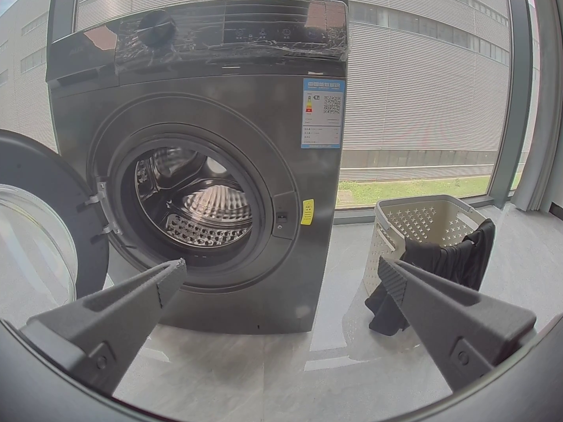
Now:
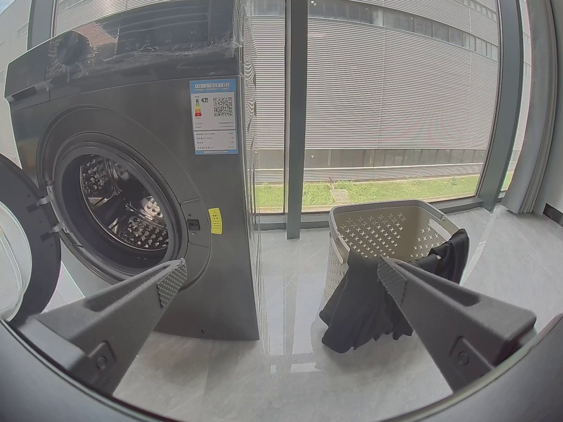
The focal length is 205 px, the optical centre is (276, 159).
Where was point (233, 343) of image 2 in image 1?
[285, 336]
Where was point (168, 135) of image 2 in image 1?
[274, 129]
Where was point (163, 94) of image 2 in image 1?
[274, 88]
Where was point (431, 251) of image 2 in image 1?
[465, 238]
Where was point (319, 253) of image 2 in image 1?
[352, 247]
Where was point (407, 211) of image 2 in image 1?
[437, 205]
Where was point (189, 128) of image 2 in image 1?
[298, 123]
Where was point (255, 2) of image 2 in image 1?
hidden
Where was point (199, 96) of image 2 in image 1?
[311, 93]
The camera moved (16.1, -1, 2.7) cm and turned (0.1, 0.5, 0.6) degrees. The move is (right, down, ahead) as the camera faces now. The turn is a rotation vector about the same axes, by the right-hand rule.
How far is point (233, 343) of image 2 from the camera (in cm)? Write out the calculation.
Match in image 1: (285, 336)
Lens distortion: too large to triangulate
Depth by eye ≈ 49.4 cm
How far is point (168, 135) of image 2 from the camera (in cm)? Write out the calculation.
Match in image 1: (274, 129)
Lens distortion: too large to triangulate
Depth by eye ≈ 29.3 cm
